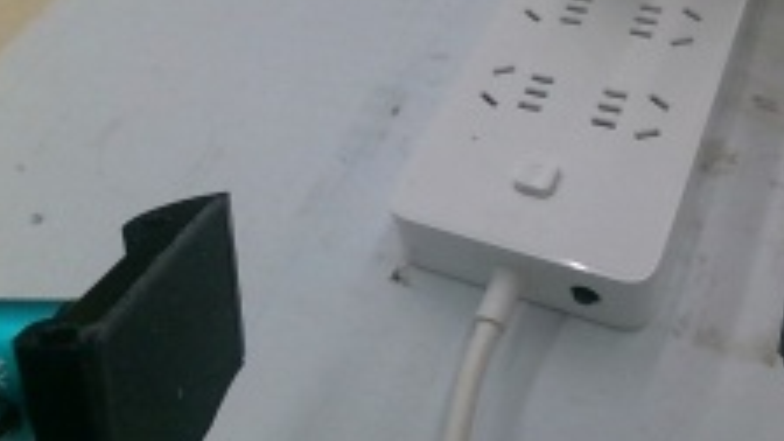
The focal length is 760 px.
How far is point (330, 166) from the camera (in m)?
0.291
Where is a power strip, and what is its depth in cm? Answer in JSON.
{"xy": [554, 159], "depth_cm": 23.8}
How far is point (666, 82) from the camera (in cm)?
24.8
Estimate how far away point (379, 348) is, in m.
0.246
